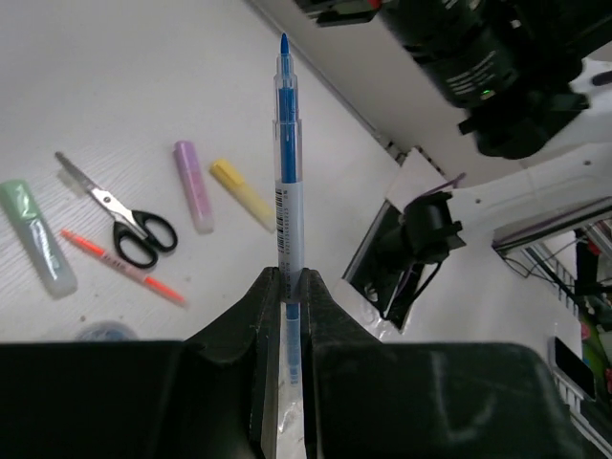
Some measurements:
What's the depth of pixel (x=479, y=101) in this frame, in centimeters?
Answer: About 24.4 centimeters.
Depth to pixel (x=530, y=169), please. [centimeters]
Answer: About 45.8 centimeters.
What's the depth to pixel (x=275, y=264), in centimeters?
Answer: About 49.4 centimeters.
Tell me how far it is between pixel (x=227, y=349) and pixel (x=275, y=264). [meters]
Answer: About 0.424 meters.
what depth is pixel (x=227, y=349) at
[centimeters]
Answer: About 7.1 centimeters.
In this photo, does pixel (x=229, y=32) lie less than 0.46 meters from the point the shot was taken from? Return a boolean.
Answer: False
